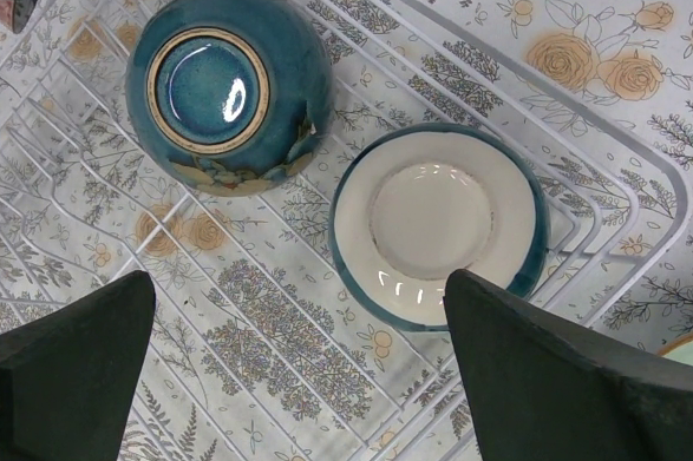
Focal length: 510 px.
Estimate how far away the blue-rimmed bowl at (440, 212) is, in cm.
23.6
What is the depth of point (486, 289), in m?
0.123
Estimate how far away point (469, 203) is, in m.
0.226
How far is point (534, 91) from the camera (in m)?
0.311
